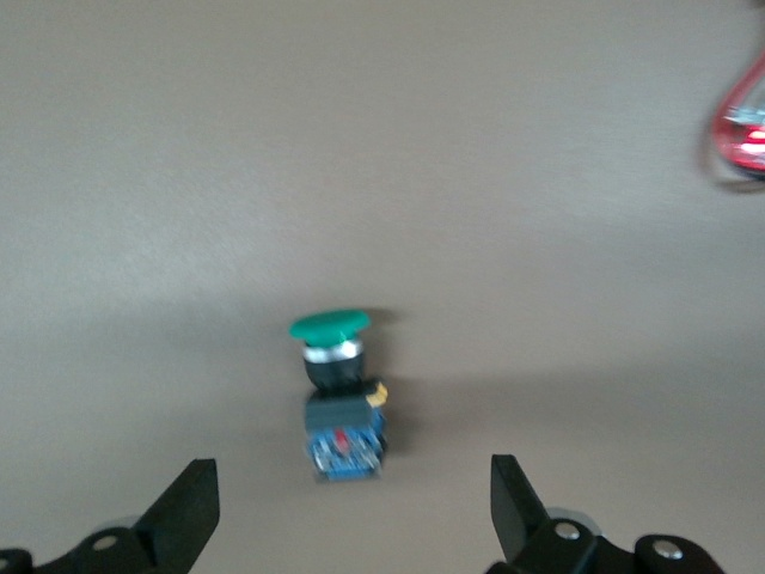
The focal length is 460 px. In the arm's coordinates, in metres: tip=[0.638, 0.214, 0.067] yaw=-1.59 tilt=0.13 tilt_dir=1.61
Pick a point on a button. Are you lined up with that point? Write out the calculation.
Button: pixel (342, 400)
Going straight down, the gripper lands at: (381, 408)
Offset right in the image: about -0.018 m
Offset up in the image: about 0.006 m
Image right, in the arm's axes = (cos(yaw), sin(yaw)) = (cos(-1.59), sin(-1.59)) = (-0.019, -1.000)
Image up, in the arm's axes = (-sin(yaw), cos(yaw)) = (1.000, -0.019)
Move = offset right * image right + offset up * image up = -0.018 * (-0.019, -1.000) + 0.006 * (1.000, -0.019) = (0.006, 0.018) m
New position = tip + move = (0.638, 0.214) + (0.006, 0.018) = (0.644, 0.232) m
Length of the move = sqrt(0.006^2 + 0.018^2) = 0.019 m
Lined up (within 0.02 m)? 0.019 < 0.02, so yes
